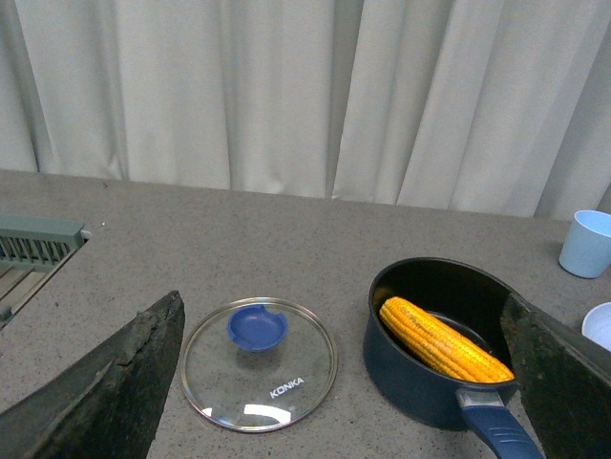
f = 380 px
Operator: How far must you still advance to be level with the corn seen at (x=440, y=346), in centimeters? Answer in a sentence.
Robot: Looking down the gripper's axis, the fingertips are behind the corn seen at (x=440, y=346) by 18.9 centimeters.
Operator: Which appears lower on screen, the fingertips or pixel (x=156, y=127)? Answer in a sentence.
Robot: In the picture, the fingertips appear lower than pixel (x=156, y=127).
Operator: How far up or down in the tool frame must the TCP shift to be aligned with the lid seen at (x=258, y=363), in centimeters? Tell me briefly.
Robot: Go 25.8 centimeters down.
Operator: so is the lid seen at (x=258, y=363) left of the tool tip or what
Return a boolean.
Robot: True
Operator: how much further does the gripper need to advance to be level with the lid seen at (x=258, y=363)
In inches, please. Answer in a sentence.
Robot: The fingertips would draw level with the lid seen at (x=258, y=363) after a forward move of 8.2 inches.
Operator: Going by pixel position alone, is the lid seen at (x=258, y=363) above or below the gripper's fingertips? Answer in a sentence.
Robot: The lid seen at (x=258, y=363) appears below the gripper's fingertips in the picture.
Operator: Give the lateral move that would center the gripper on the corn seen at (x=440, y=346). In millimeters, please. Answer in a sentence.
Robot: Measured sideways from the fingers, the position of the corn seen at (x=440, y=346) is 123 millimeters to the right.
